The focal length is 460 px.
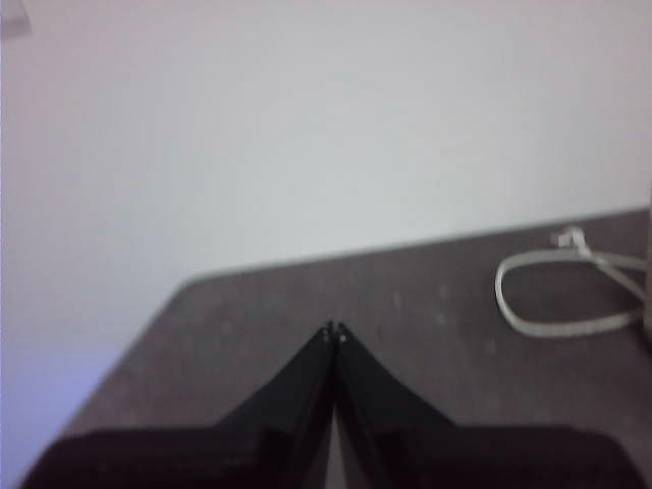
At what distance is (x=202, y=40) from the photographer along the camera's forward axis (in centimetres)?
70.0

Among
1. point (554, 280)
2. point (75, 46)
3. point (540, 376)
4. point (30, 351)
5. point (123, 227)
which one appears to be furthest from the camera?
point (30, 351)

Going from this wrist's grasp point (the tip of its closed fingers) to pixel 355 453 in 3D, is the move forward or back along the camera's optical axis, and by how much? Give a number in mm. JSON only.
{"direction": "back", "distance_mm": 40}

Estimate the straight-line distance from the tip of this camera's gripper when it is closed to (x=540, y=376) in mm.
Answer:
388

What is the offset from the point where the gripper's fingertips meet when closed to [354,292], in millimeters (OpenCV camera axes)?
(31, 45, 558)

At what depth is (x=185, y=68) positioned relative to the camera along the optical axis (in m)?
0.714

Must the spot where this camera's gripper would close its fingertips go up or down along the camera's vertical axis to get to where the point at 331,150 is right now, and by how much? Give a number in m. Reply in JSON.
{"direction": "up", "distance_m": 0.184}

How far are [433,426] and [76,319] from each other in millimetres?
933

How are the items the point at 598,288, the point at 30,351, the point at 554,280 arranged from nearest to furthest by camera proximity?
the point at 598,288 < the point at 554,280 < the point at 30,351

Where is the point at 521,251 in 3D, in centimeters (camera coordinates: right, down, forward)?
(29.0, 1.0, 71.8)

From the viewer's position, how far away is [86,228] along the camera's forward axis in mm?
801

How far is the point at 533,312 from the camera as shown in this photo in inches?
21.91

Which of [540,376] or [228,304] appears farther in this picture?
[228,304]

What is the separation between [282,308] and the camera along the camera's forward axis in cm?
68.6

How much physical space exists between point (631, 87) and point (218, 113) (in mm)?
656

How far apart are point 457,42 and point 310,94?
0.784 feet

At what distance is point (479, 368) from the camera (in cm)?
47.6

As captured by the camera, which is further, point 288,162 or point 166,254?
point 166,254

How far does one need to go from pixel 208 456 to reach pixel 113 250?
85.1 cm

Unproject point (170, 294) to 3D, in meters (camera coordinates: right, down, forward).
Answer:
(-0.299, 0.092, 0.852)

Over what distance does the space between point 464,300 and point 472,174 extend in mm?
268

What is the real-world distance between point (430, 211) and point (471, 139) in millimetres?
137

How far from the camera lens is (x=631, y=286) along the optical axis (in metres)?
0.564

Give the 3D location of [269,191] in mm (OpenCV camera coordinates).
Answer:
(-110, -92, 790)

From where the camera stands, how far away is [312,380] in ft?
0.314

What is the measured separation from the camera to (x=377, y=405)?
8.6cm
